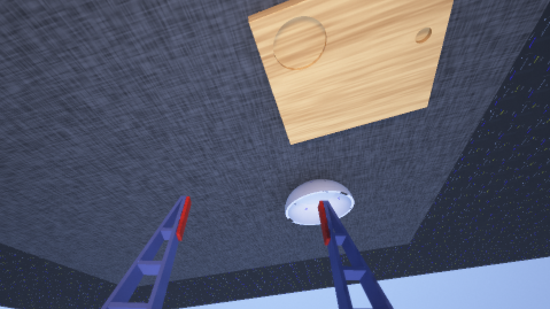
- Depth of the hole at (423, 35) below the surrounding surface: 0.4cm
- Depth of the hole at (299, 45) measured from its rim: 0.3cm
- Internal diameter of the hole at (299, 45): 4.1cm
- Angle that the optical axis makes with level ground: 41 degrees
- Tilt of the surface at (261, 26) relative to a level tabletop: 0 degrees
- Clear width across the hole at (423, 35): 1.2cm
